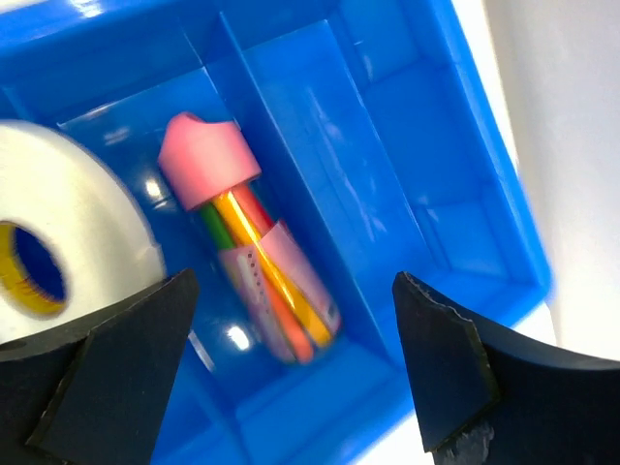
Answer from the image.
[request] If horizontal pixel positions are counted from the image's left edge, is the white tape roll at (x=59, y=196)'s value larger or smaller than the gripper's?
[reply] smaller
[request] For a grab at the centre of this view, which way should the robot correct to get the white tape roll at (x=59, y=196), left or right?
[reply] left
